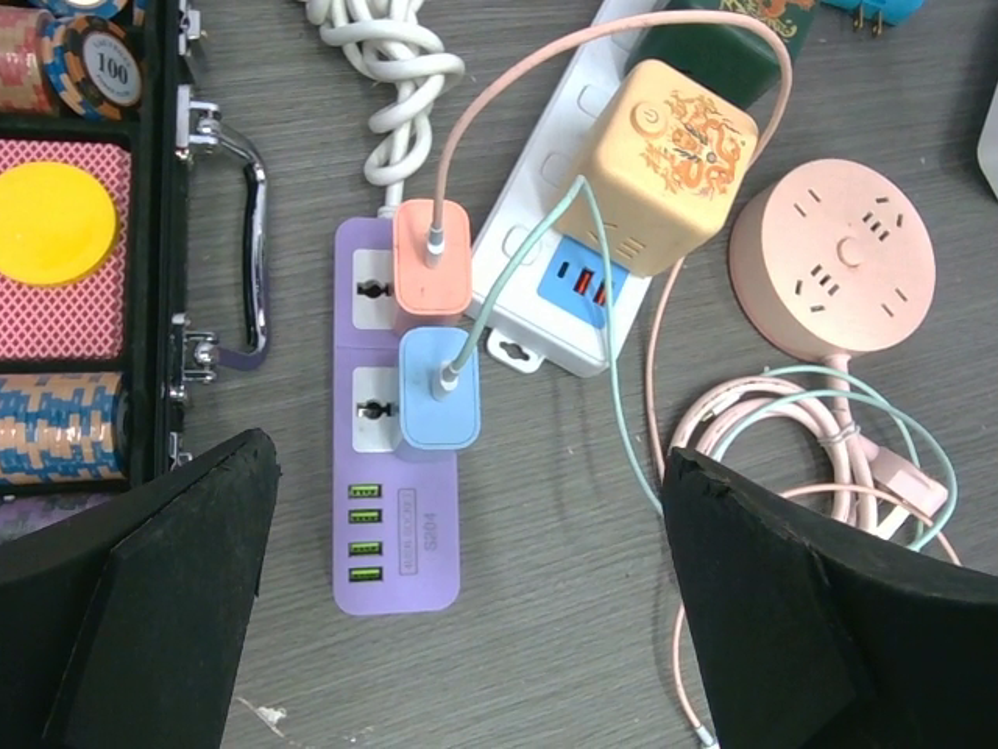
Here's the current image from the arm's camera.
**If this photo were printed on thin paper and held up to a light, would the green cube at column 721, row 55 look to the left or right of the blue plug at column 437, row 414 when seen from the front?**
Right.

**Pulling a blind down over this picture from the top, which disappears first: the green cube at column 721, row 55 or the blue plug at column 437, row 414?**
The green cube.

**To move the green cube at column 721, row 55 onto the spot of the blue plug at column 437, row 414 by the shortest path, which way does it go in the image, left or right?**
Left.

